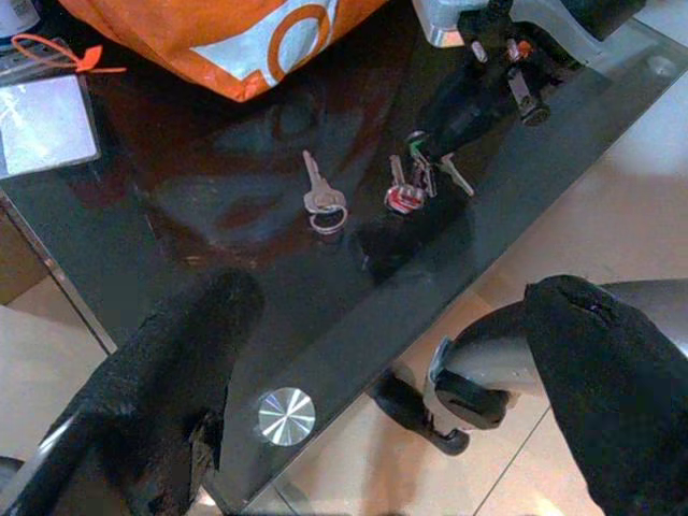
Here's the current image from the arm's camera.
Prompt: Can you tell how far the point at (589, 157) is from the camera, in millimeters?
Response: 345 millimeters

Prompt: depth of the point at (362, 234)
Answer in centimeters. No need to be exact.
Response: 29 centimeters

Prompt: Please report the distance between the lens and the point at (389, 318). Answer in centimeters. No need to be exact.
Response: 27 centimeters

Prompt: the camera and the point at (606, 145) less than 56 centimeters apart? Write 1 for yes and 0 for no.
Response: 1

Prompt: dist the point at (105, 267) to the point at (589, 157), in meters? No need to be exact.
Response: 0.36 meters

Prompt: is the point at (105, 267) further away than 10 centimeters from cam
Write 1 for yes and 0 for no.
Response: 1

